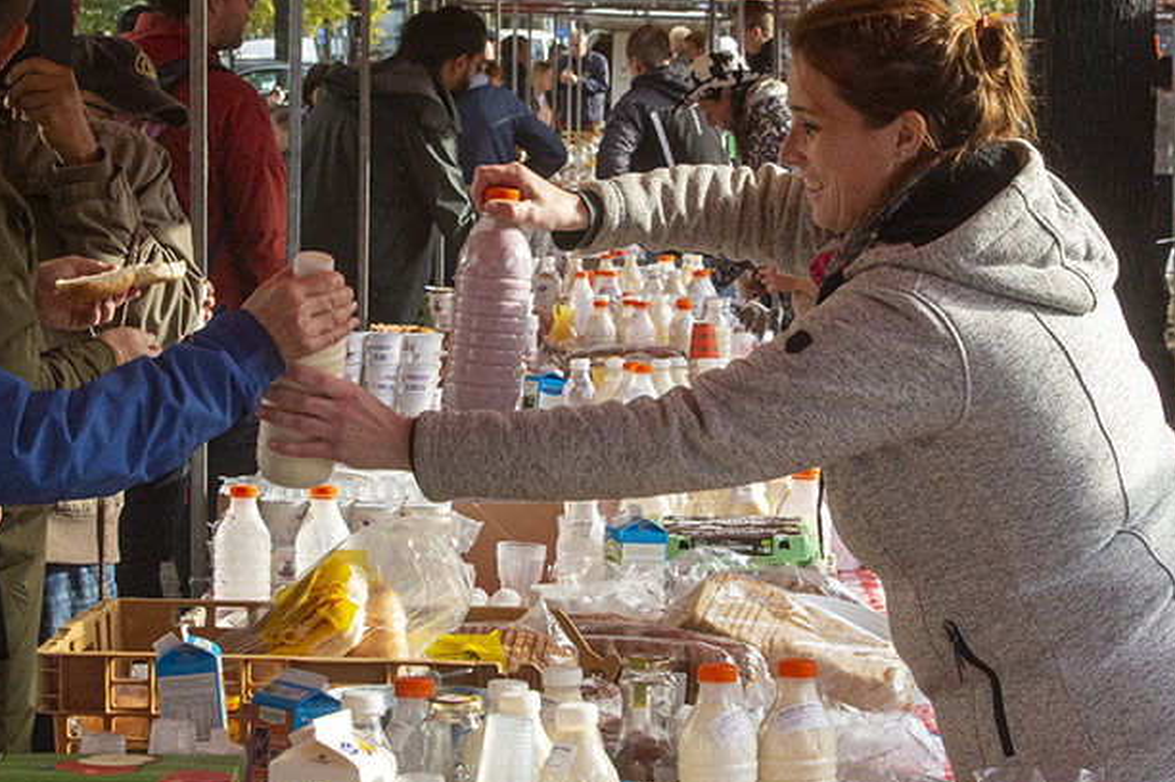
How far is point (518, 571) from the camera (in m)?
4.422
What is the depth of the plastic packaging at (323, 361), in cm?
298.2
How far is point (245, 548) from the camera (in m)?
4.309
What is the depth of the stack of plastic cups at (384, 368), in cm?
603.1
